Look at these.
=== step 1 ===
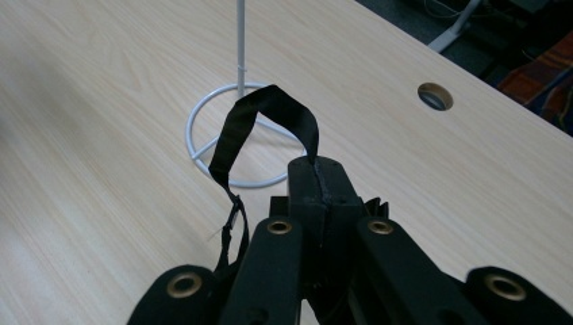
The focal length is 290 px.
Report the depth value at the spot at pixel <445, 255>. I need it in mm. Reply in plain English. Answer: The spot at pixel <445, 255> sits about 286 millimeters away.
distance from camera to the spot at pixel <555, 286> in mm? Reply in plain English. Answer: 285 millimeters from the camera.
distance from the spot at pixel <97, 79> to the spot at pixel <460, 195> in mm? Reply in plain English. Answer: Roughly 428 millimeters in a straight line.
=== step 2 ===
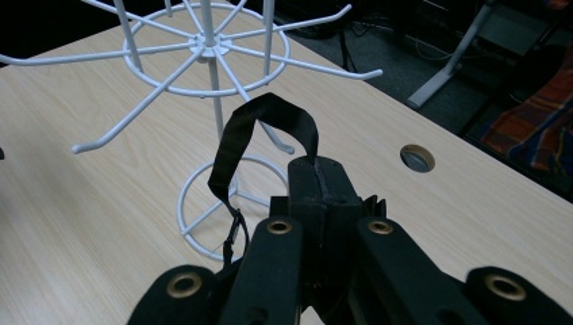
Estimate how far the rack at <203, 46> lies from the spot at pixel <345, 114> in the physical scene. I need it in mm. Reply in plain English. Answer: My estimate is 301 millimeters.
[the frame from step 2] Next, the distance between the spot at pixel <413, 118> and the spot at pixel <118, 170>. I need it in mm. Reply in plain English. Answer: Looks like 420 millimeters.
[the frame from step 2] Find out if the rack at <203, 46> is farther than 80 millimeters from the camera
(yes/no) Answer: yes
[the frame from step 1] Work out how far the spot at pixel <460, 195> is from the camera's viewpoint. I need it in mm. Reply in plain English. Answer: The camera is 320 millimeters from the spot at pixel <460, 195>.
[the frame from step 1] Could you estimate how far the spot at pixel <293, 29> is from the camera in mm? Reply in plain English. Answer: The camera is 419 millimeters from the spot at pixel <293, 29>.
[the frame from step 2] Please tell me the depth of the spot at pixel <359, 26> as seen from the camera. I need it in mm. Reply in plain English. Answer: I'd estimate 1801 millimeters.
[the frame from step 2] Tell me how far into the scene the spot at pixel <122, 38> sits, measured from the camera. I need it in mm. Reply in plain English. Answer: 509 millimeters, roughly.
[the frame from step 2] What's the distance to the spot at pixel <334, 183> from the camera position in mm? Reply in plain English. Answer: Somewhere near 91 millimeters.
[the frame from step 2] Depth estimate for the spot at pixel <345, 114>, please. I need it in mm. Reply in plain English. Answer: Somewhere near 445 millimeters.
